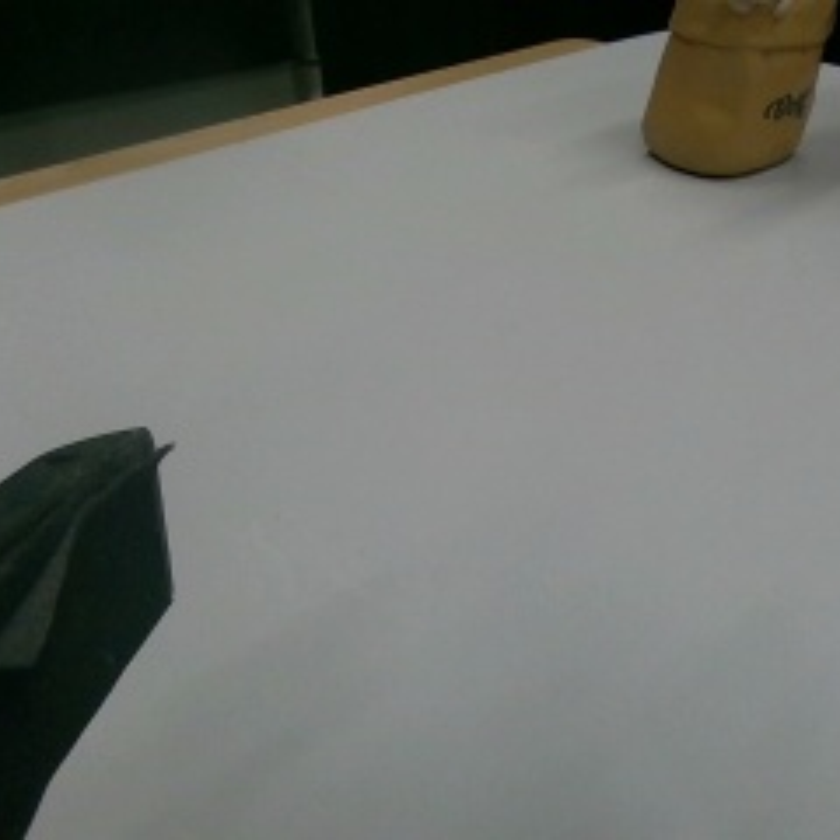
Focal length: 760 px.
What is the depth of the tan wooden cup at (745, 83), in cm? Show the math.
True span ≈ 7.5 cm
Edge pixels: (664, 62), (813, 101)
Span in pixels = √((813 − 664)² + (101 − 62)²) = 154 px
Depth = focal length × true span / span in pixels = 760 × 7.5 / 154 = 37.0 cm
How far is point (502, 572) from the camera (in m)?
0.188
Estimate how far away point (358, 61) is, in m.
1.750
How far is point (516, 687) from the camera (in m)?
0.163
